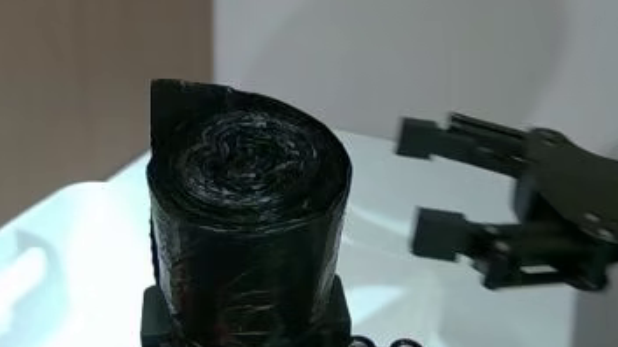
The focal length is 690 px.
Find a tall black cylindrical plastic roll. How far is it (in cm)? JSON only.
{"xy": [245, 174], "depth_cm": 15.8}
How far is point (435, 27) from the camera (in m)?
0.82
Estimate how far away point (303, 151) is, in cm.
16.2
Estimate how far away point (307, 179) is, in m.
0.16
